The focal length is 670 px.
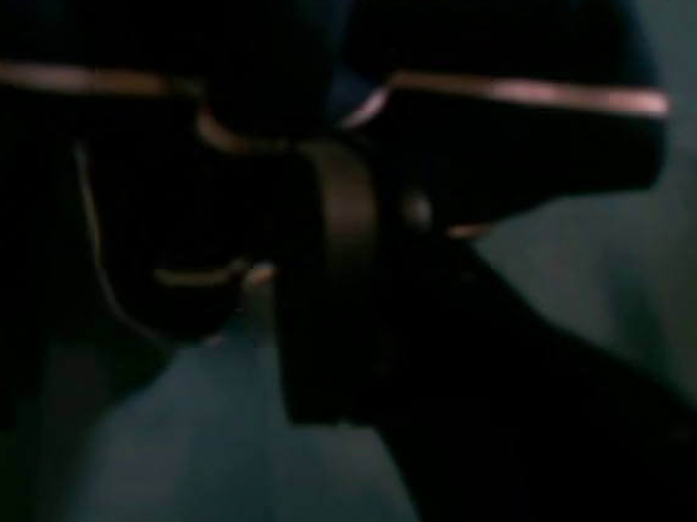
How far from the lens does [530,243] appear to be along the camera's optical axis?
16.7cm

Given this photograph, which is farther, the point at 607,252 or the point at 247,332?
the point at 607,252

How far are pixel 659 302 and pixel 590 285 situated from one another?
18mm

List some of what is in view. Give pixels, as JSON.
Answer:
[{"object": "t-shirt", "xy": [250, 4]}]

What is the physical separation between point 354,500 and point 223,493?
1.13 inches

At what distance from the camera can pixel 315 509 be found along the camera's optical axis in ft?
0.485

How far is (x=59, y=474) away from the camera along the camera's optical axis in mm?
130

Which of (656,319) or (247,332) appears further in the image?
(656,319)

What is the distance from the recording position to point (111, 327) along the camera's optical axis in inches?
5.28

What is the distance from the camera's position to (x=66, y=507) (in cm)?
13.0

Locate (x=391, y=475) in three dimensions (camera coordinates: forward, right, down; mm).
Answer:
(153, 8, 47)

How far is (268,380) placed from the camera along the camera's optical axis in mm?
145

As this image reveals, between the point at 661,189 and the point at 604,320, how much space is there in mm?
34

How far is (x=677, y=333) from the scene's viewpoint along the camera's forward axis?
178 mm

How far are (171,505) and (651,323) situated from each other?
0.117 metres

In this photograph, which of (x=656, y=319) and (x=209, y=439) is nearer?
(x=209, y=439)

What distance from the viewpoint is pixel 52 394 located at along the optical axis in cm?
13.0

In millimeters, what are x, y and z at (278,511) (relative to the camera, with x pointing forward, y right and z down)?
(145, -15, 54)
